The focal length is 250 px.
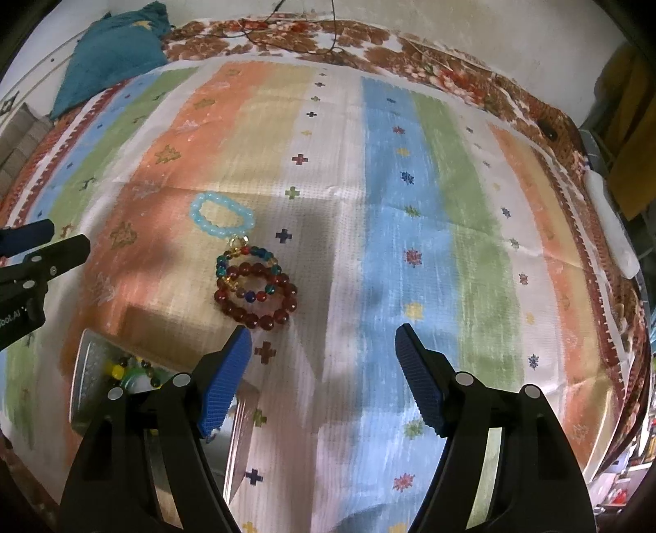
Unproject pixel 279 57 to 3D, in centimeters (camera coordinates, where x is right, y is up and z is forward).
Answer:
(-11.4, 49.5, 43.2)

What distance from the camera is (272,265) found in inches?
8.97

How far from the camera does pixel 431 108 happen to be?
42.5 cm

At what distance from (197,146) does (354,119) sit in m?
0.24

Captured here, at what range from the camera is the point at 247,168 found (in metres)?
0.28

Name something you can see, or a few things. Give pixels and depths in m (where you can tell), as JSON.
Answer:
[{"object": "multicoloured bead bracelet", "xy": [246, 273]}, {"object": "dark red bead bracelet", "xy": [258, 301]}, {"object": "light blue bead bracelet", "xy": [220, 217]}, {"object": "teal cushion", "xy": [111, 49]}, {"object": "metal tin", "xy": [88, 369]}, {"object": "striped cloth", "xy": [410, 205], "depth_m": 0.285}]

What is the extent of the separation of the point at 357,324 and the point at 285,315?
63 millimetres

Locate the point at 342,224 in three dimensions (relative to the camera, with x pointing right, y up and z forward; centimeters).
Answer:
(1.6, 4.6, 25.9)

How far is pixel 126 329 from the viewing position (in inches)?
7.05

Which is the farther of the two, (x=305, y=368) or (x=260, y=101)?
(x=260, y=101)

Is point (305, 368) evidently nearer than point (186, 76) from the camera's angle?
Yes

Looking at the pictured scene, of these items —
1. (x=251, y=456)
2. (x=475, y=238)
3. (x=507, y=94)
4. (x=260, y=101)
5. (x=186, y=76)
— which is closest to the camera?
(x=251, y=456)

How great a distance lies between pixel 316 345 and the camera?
20.5 cm

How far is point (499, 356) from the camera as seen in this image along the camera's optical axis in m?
0.23

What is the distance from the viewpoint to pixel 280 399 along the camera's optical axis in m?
0.18

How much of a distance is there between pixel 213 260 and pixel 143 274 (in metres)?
0.08

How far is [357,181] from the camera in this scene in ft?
0.94

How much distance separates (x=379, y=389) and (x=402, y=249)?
0.470 ft
